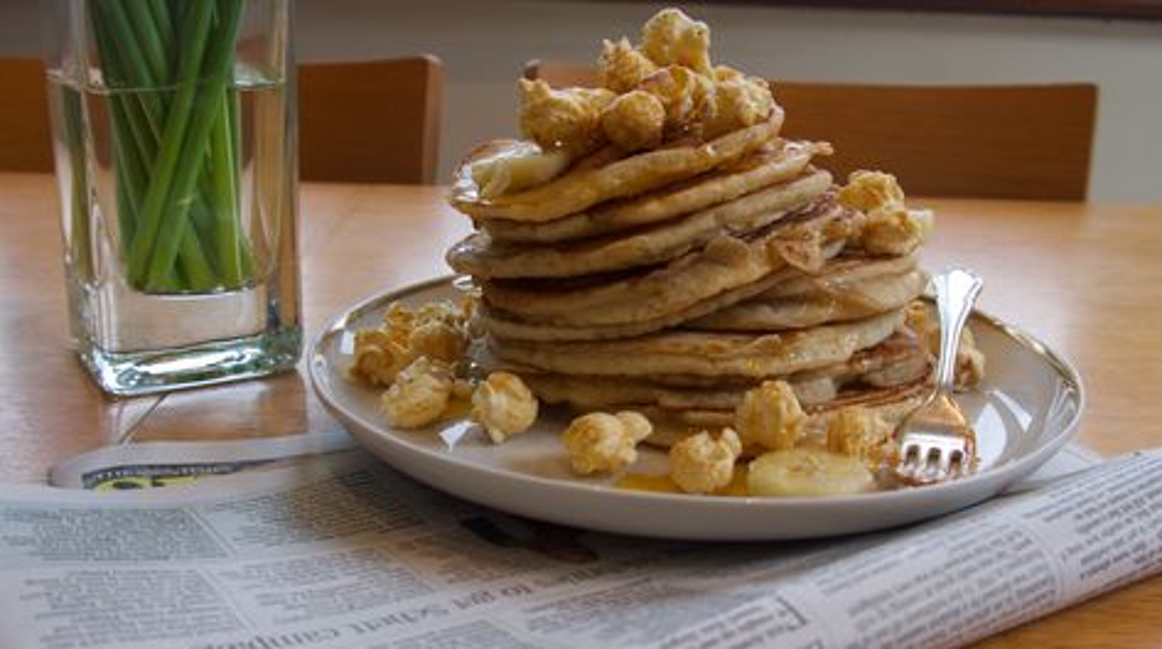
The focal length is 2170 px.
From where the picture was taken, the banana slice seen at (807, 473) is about 23.0 in away.
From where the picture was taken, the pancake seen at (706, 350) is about 23.9 in away.
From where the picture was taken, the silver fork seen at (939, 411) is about 24.9 in away.
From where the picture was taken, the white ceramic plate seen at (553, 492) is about 22.5 in away.
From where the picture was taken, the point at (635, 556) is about 22.8 in away.
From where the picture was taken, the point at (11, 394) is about 27.7 in away.
